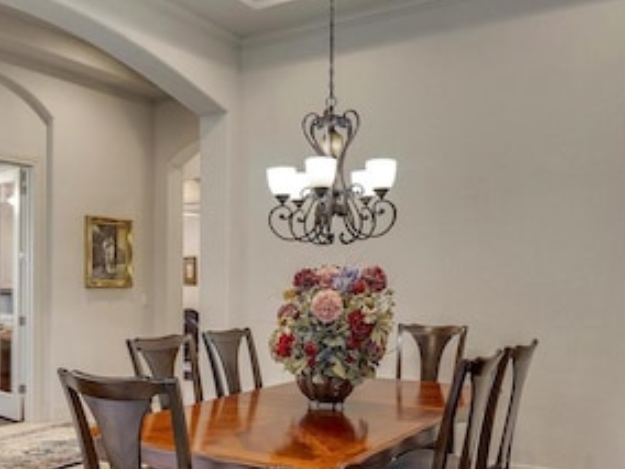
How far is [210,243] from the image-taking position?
560 centimetres

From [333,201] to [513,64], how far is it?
178 cm

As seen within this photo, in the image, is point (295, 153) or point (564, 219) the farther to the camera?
point (295, 153)

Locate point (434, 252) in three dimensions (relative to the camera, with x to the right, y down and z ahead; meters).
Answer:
(0.81, 0.13, 4.76)

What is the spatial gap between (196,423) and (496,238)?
2544mm

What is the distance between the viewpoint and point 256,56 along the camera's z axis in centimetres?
563

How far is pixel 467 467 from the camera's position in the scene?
8.73 feet

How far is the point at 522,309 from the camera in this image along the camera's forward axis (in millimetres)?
4437

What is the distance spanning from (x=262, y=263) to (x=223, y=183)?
2.28 feet

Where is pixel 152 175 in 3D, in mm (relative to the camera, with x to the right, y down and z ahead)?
(-1683, -609, 7411)

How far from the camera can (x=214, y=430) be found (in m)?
2.59

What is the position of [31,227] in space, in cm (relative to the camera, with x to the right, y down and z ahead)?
(-252, -5, 626)

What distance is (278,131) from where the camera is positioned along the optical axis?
5460 mm

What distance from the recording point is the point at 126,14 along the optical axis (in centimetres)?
458

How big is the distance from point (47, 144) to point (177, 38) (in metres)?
2.08

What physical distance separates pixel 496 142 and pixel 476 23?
0.79m

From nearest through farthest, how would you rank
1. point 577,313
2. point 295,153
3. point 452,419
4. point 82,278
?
point 452,419, point 577,313, point 295,153, point 82,278

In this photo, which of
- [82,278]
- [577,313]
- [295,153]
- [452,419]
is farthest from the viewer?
[82,278]

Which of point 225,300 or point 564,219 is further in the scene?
point 225,300

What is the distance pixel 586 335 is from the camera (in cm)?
423

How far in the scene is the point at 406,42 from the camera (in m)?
4.98

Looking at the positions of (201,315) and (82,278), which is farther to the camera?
(82,278)

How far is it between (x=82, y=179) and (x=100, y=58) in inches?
44.0
